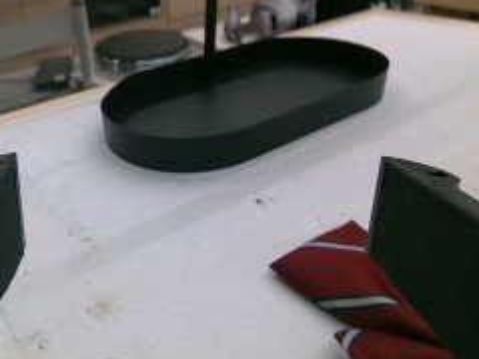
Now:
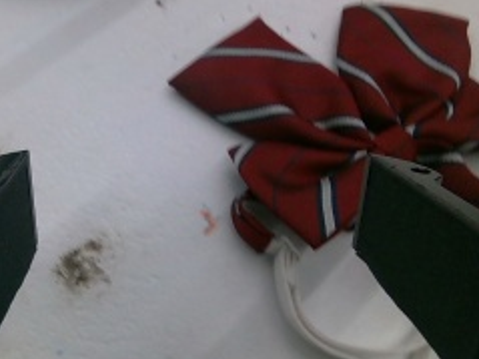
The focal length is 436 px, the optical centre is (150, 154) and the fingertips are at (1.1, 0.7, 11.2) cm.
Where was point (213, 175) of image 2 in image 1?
out of view
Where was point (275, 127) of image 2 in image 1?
[382, 315]
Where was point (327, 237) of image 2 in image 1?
out of view
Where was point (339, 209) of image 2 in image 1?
out of view
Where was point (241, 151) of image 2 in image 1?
[349, 336]
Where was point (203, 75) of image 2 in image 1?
[304, 262]
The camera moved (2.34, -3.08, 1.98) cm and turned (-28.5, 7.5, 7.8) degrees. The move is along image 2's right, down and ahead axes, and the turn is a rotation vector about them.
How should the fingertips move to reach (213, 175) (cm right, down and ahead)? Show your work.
Same point in image 1: out of view, so can't triangulate
Depth by eye: about 19.5 cm
Right of the camera = (x - centre x) * depth / focal length = (213 - 150) * 19.5 / 436 = 2.8 cm
Down from the camera = (y - centre y) * depth / focal length = (175 - 154) * 19.5 / 436 = 0.9 cm
Offset = (right, down, depth) - fingertips = (2.8, 0.9, 19.5) - (1.1, 0.7, 11.2) = (1.7, 0.2, 8.3) cm
Between the fingers? no
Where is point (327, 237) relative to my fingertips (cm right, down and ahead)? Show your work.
Same point in image 1: out of view, so can't triangulate
Depth by eye: about 15.9 cm
Right of the camera = (x - centre x) * depth / focal length = (327 - 150) * 15.9 / 436 = 6.5 cm
Down from the camera = (y - centre y) * depth / focal length = (237 - 154) * 15.9 / 436 = 3.0 cm
Offset = (right, down, depth) - fingertips = (6.5, 3.0, 15.9) - (1.1, 0.7, 11.2) = (5.4, 2.3, 4.7) cm
Between the fingers? no
